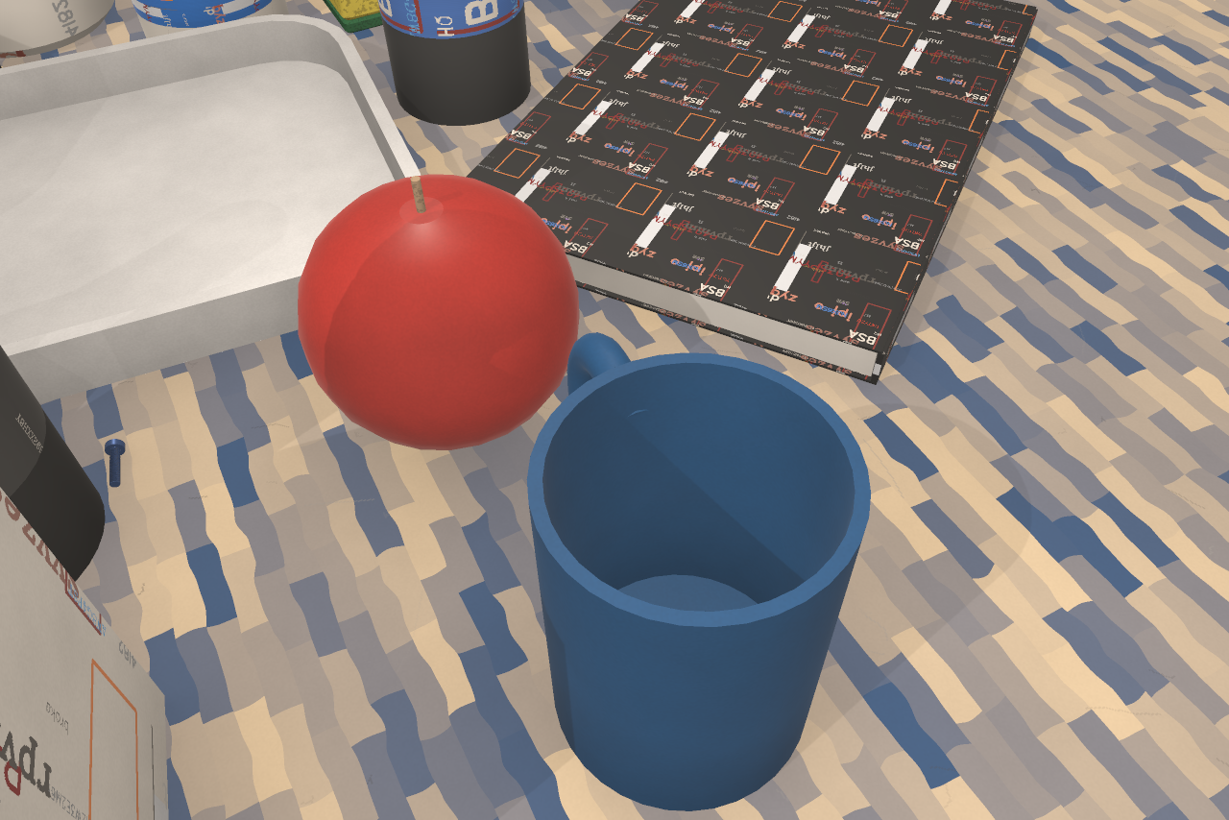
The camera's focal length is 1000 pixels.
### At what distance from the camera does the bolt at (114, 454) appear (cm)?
About 30.7cm

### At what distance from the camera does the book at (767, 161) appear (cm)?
About 38.5cm

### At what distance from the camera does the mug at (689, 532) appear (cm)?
About 26.0cm

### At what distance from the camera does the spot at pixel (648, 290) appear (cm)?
About 34.8cm

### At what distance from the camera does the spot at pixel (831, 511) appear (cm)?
About 21.1cm

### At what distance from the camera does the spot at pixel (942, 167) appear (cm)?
About 38.1cm

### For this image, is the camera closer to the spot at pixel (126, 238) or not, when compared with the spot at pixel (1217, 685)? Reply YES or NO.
NO

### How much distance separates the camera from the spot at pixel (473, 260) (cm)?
About 26.2cm

